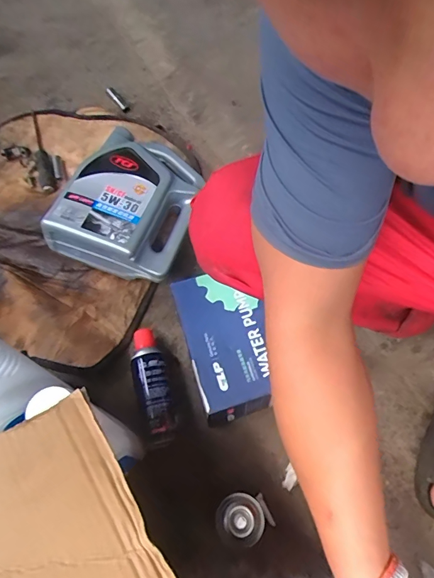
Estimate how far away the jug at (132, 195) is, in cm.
74.7
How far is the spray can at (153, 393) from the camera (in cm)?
65.8
